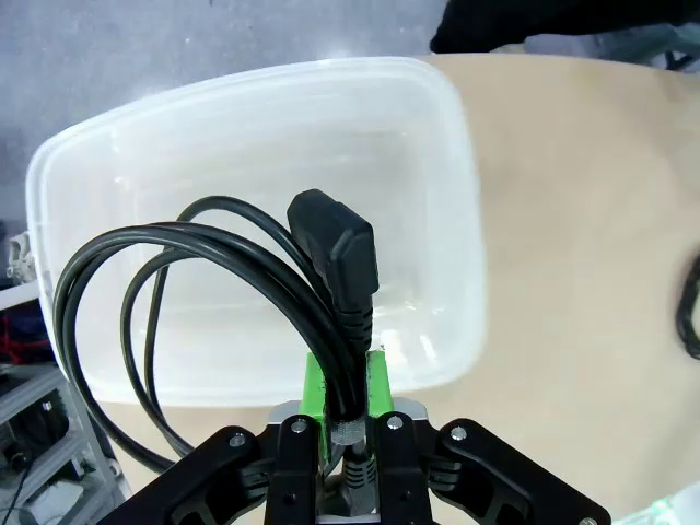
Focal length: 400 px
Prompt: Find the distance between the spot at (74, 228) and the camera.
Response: about 11.3 in

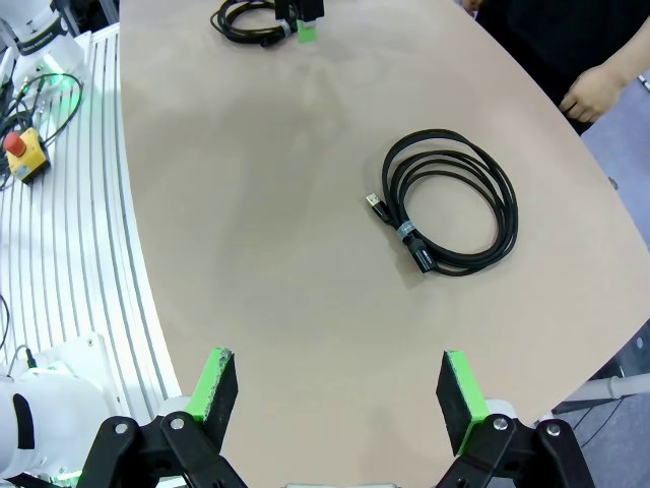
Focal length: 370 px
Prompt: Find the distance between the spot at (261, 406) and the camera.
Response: about 12.0 in

